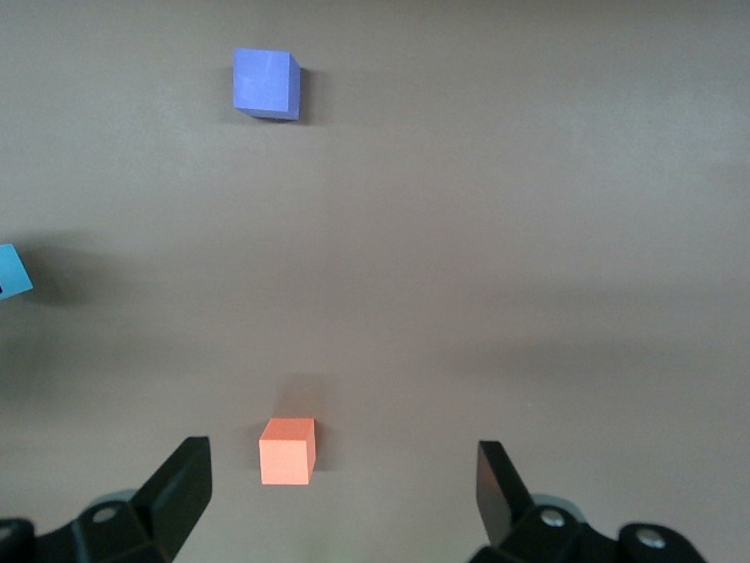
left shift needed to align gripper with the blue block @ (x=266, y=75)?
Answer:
yes
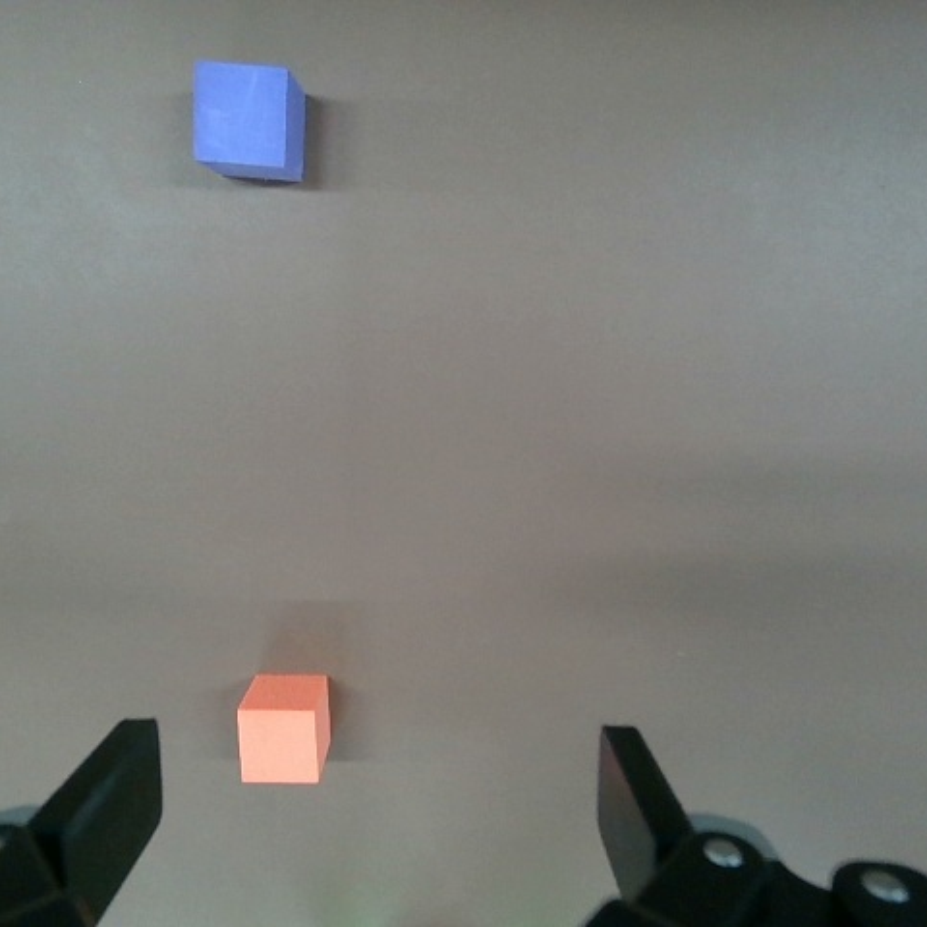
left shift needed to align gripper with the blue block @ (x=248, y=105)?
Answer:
yes
